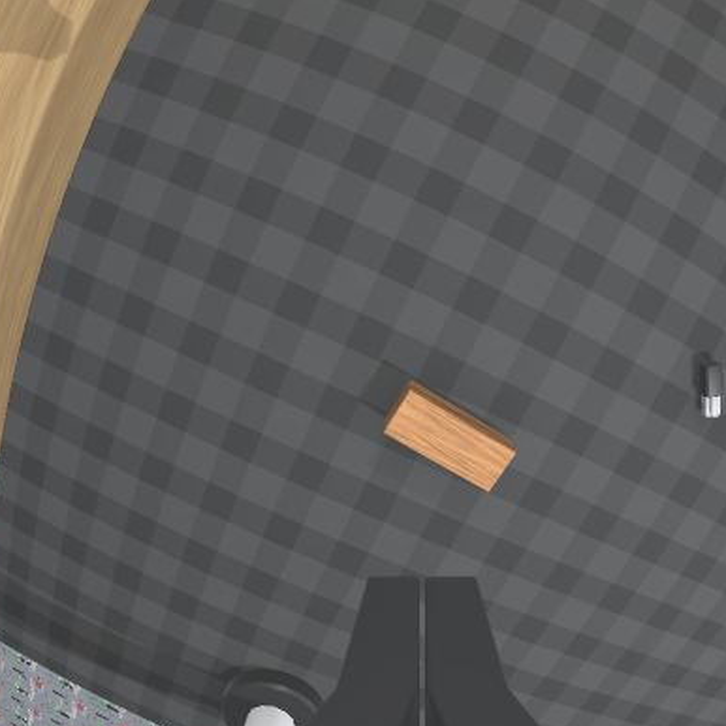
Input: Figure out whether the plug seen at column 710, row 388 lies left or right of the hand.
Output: right
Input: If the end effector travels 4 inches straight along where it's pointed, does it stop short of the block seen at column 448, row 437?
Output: yes
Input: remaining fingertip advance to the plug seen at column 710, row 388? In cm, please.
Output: ~28.0 centimetres
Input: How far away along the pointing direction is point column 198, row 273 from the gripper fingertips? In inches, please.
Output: ~11.4 inches
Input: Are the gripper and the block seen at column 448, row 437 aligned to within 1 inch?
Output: no
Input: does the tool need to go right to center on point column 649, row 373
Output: yes
